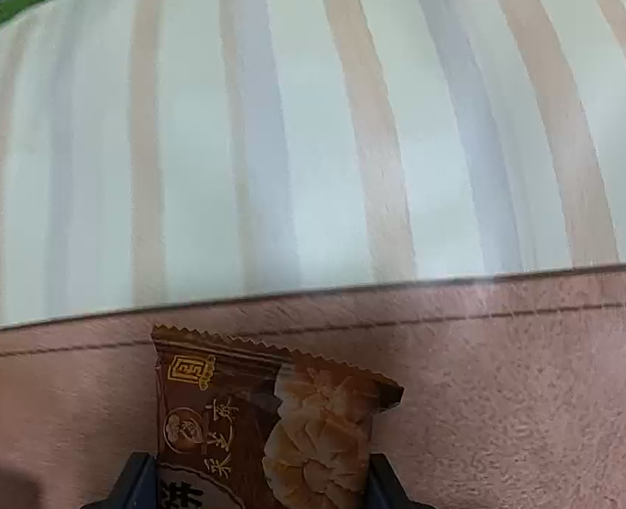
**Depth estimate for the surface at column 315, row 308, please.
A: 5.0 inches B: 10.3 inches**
A: 5.0 inches

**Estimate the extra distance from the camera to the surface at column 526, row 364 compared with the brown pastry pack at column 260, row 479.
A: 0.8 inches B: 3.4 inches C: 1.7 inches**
A: 0.8 inches

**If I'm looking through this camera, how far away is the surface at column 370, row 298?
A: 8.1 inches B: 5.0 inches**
B: 5.0 inches

